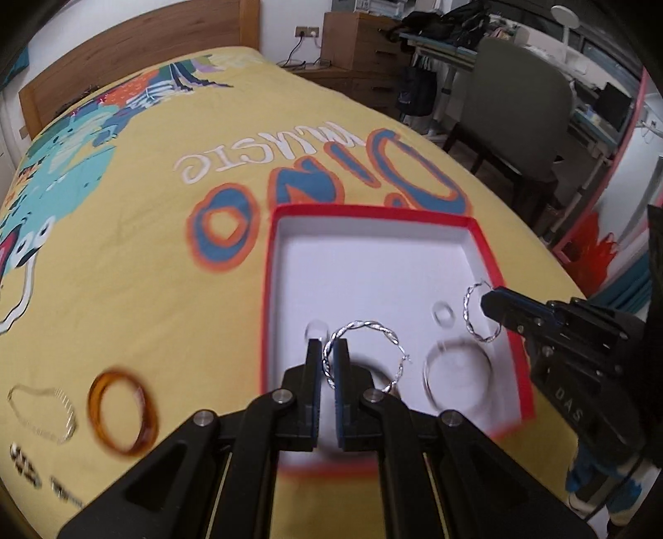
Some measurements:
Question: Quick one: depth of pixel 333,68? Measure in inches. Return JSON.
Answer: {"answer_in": 45.9}

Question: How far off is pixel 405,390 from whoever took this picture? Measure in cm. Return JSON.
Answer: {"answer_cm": 17.4}

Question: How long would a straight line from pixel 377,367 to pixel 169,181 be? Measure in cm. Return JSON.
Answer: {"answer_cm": 33.3}

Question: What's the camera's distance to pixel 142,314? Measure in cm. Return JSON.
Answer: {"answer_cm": 17.9}

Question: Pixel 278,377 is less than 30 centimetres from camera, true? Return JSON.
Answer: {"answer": true}

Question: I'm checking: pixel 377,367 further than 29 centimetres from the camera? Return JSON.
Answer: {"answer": false}

